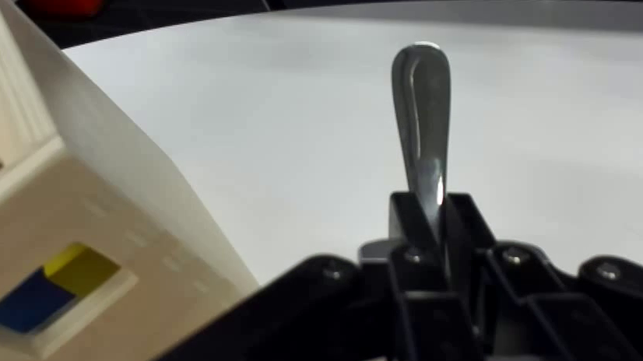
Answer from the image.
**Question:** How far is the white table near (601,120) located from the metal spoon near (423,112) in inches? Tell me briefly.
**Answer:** roughly 4.4 in

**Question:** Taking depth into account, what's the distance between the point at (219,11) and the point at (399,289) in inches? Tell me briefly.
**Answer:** Roughly 65.7 in.

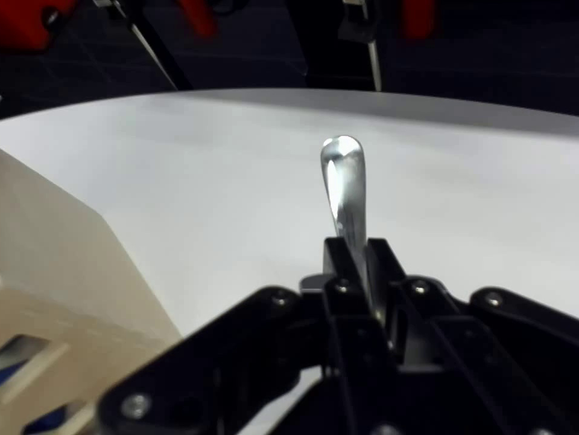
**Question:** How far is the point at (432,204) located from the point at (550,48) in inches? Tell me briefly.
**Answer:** roughly 43.5 in

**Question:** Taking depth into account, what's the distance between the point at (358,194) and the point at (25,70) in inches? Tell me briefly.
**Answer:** Roughly 78.0 in.

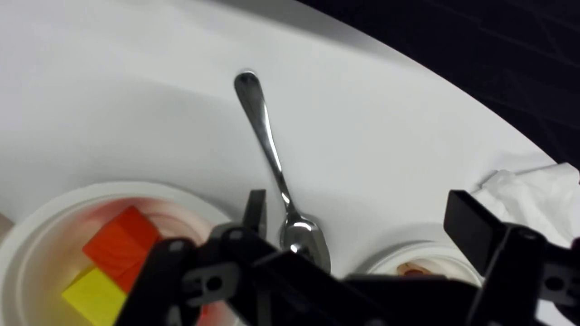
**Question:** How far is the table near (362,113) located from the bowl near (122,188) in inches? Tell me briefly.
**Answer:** roughly 7.2 in

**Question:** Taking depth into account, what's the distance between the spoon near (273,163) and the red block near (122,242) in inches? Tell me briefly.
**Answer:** Roughly 4.6 in.

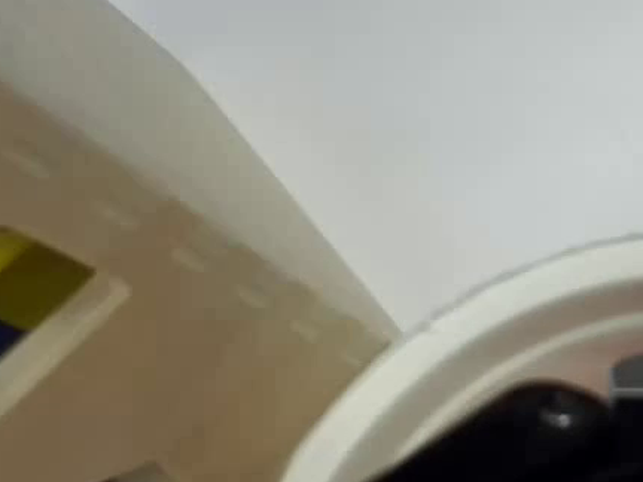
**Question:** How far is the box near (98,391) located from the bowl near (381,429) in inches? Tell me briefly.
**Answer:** roughly 2.0 in

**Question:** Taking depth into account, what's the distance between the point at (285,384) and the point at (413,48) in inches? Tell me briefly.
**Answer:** Roughly 4.4 in.

